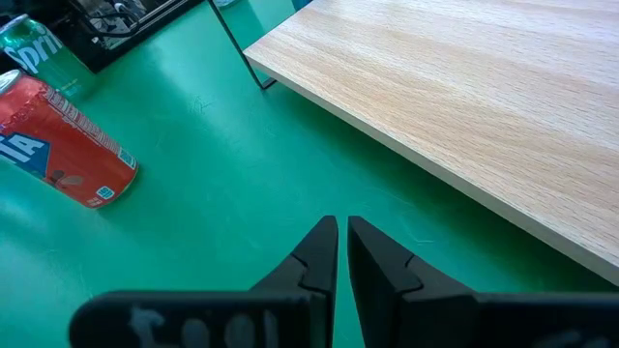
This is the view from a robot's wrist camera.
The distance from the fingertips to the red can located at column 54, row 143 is 261mm.
